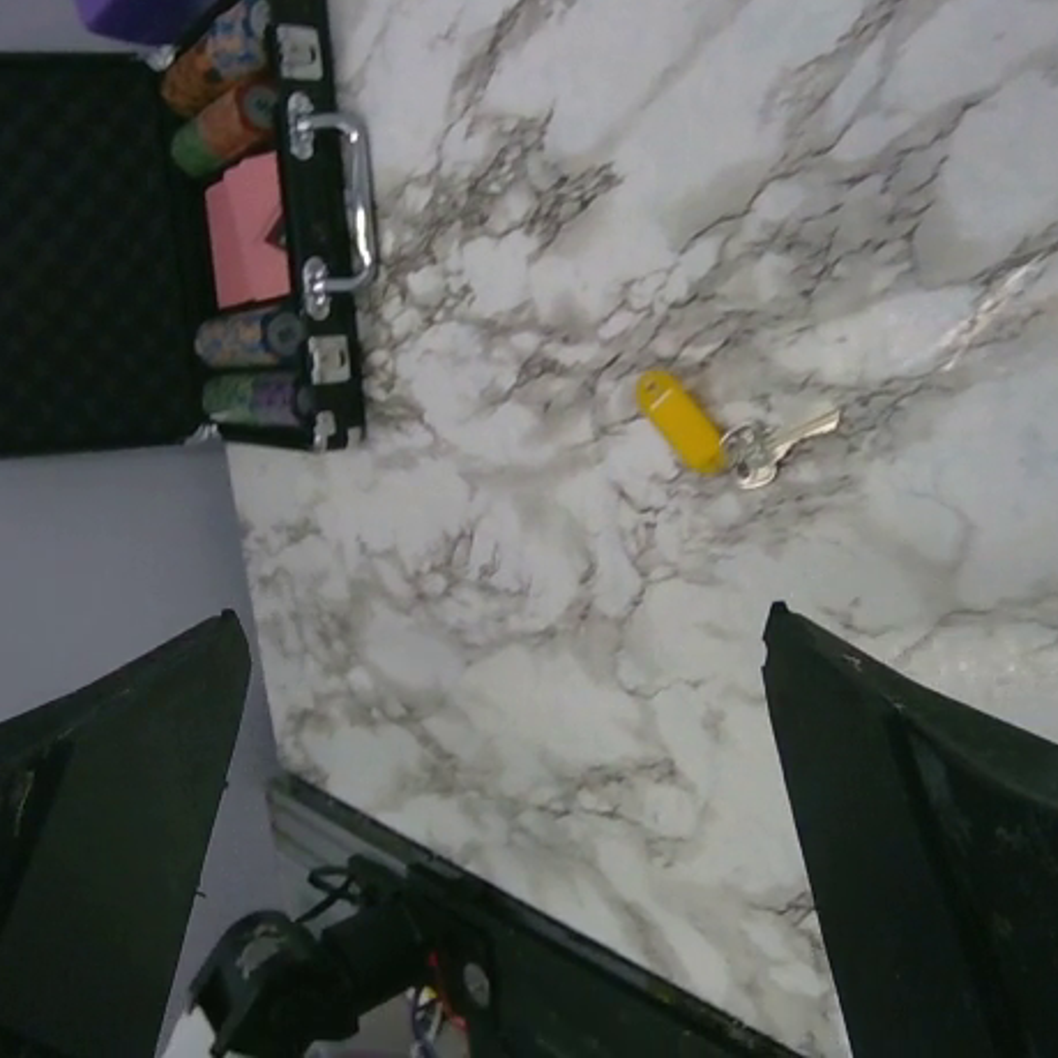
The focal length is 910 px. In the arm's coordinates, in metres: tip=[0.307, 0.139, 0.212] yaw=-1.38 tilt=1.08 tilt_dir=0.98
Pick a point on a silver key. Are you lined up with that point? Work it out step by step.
Silver key: at (757, 448)
Going straight down, the gripper lands at: (1056, 491)
Gap right in the picture ≈ -0.108 m
Gap up in the picture ≈ 0.003 m
Picture right, in the arm's axes = (cos(yaw), sin(yaw)) = (cos(-1.38), sin(-1.38)) = (0.190, -0.982)
Picture up, in the arm's axes = (-sin(yaw), cos(yaw)) = (0.982, 0.190)
Move = gap right * picture right + gap up * picture up = -0.108 * (0.190, -0.982) + 0.003 * (0.982, 0.190) = (-0.018, 0.107) m
New position = tip + move = (0.307, 0.139) + (-0.018, 0.107) = (0.289, 0.246) m
Distance to move = sqrt((-0.018)^2 + 0.107^2) = 0.109 m
Lined up (within 0.02 m)? 0.109 >= 0.02, so no
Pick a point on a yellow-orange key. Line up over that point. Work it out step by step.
Yellow-orange key: at (664, 402)
Going straight down, the gripper lands at: (1056, 491)
Gap right in the picture ≈ -0.146 m
Gap up in the picture ≈ 0.019 m
Picture right, in the arm's axes = (cos(yaw), sin(yaw)) = (cos(-1.38), sin(-1.38)) = (0.190, -0.982)
Picture up, in the arm's axes = (-sin(yaw), cos(yaw)) = (0.982, 0.190)
Move = gap right * picture right + gap up * picture up = -0.146 * (0.190, -0.982) + 0.019 * (0.982, 0.190) = (-0.009, 0.147) m
New position = tip + move = (0.307, 0.139) + (-0.009, 0.147) = (0.298, 0.286) m
Distance to move = sqrt((-0.009)^2 + 0.147^2) = 0.147 m
Already lined up (within 0.02 m)? 0.147 >= 0.02, so no
